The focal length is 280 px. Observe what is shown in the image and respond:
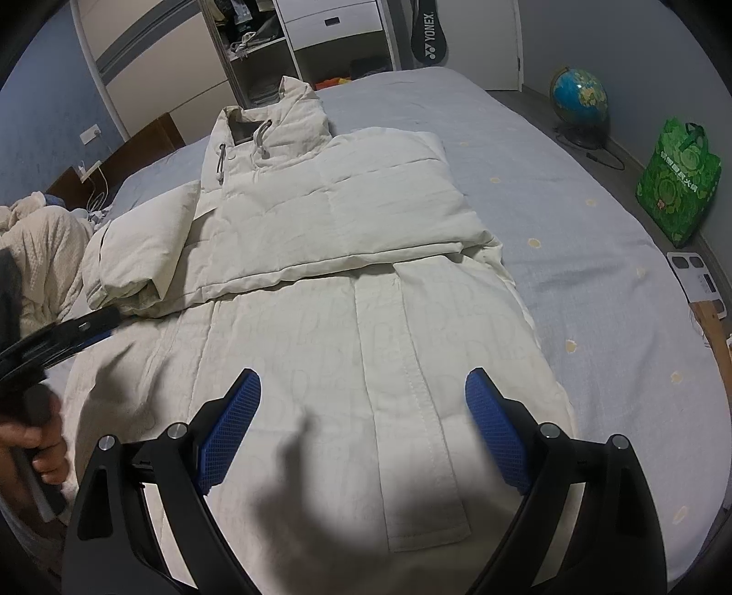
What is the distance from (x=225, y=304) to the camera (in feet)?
0.79

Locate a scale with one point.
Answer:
[700,279]

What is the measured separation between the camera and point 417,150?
0.871 feet

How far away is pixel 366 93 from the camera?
24.67 inches

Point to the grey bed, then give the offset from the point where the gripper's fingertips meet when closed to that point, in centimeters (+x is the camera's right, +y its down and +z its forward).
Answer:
(595,256), offset (21.4, -7.6, 6.8)

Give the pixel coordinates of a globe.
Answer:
(580, 99)

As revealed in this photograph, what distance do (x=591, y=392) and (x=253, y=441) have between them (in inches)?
8.77

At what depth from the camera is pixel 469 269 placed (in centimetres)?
19.6

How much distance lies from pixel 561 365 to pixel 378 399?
0.13 m

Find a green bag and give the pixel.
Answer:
[682,183]

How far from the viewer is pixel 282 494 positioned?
0.12 metres

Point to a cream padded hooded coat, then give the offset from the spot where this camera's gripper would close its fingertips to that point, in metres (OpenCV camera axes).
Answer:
(366, 330), offset (0.000, -0.017, 0.048)

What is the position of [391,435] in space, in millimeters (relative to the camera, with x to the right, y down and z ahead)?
(13, 67, 127)

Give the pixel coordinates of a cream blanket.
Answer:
(41, 247)

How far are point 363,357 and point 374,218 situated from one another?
0.375 feet

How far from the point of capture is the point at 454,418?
124 millimetres

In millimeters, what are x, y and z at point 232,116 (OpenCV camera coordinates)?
(-264, -363, 430)

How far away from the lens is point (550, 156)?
309 mm

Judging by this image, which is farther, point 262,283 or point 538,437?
point 262,283

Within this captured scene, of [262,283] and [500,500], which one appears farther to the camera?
[262,283]

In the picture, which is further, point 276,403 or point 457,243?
point 457,243

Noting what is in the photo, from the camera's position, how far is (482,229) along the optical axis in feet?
0.69

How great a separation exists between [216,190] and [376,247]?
1.123 ft
